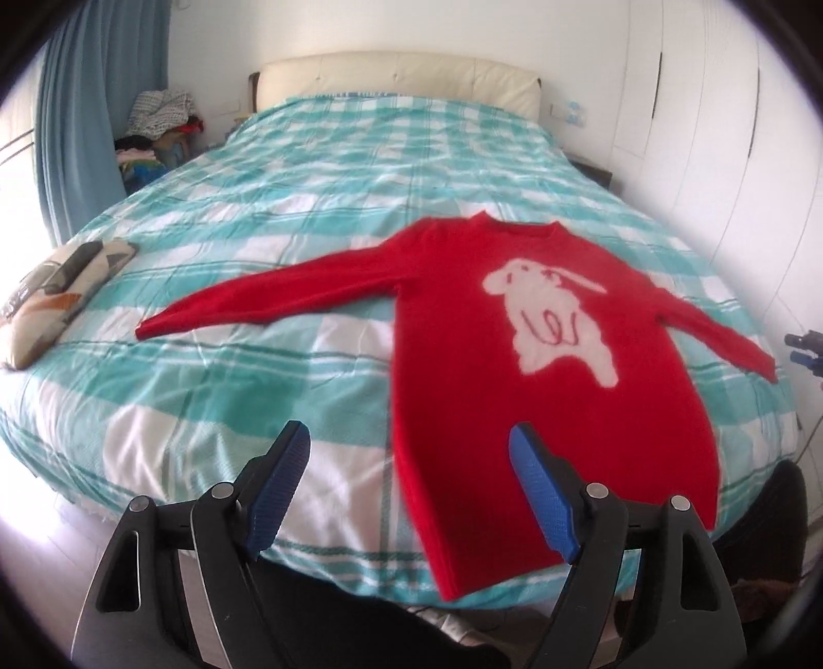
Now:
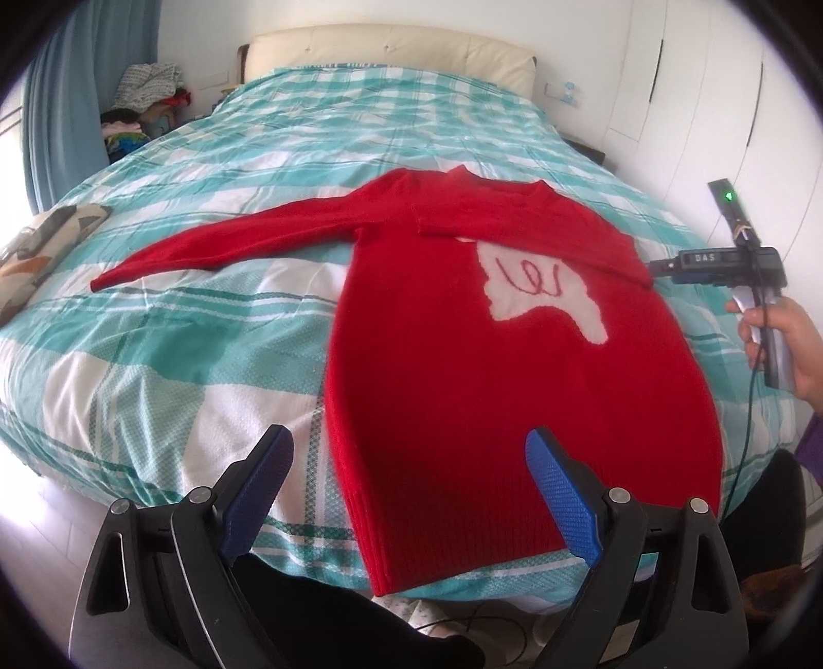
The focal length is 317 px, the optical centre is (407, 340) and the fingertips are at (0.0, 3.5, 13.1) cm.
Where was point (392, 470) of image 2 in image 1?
[452, 505]
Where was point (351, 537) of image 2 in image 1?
[417, 558]
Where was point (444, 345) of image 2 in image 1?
[484, 398]
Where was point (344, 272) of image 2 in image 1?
[390, 330]
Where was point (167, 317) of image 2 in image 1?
[229, 374]
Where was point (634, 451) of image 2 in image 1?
[641, 477]
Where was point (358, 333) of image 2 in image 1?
[413, 391]
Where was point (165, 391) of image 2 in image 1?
[243, 446]
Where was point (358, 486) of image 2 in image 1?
[428, 518]
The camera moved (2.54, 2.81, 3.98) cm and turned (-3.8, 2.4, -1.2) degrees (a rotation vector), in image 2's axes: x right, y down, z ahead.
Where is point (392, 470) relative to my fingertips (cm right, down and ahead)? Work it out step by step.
In image 1: (452, 505)
Lens distortion: too large to triangulate
Depth ≈ 14.0 cm
Right of the camera ≈ -0.7 cm
Down from the camera ≈ 6.1 cm
Offset = (right, down, depth) - fingertips = (-0.7, 6.1, 14.0) - (0.0, 3.5, 13.1) = (-0.7, 2.6, 0.9) cm
If I closed now, would that point be between the fingertips? no
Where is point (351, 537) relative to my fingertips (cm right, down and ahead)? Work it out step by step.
In image 1: (417, 558)
Lens distortion: too large to triangulate
Depth ≈ 13.9 cm
Right of the camera ≈ -2.9 cm
Down from the camera ≈ 10.2 cm
Offset = (right, down, depth) - fingertips = (-2.9, 10.2, 13.9) - (0.0, 3.5, 13.1) = (-2.9, 6.7, 0.8) cm
If I closed now, would that point be between the fingertips? no
